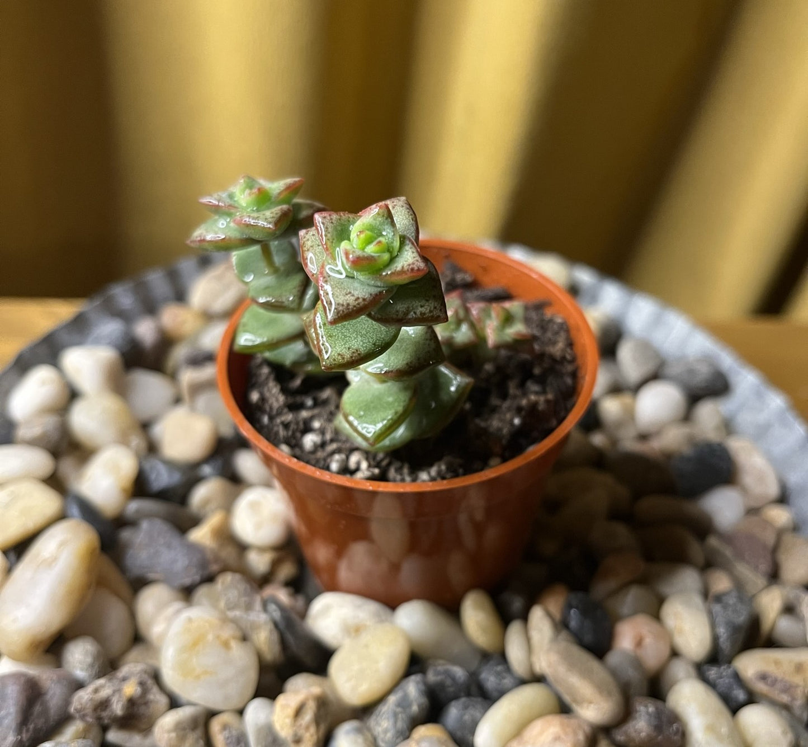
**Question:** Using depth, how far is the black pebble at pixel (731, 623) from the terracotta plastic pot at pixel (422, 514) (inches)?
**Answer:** About 2.1 in.

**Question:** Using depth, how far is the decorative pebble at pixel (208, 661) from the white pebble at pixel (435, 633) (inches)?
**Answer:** About 1.4 in.

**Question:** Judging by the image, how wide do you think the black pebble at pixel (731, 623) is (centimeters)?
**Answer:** About 0.7 cm.

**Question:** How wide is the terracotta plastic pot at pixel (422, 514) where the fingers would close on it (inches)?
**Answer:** About 2.2 in.

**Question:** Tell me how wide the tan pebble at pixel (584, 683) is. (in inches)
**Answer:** About 0.3 in.

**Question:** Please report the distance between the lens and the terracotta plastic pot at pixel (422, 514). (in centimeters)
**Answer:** About 16.1 cm.

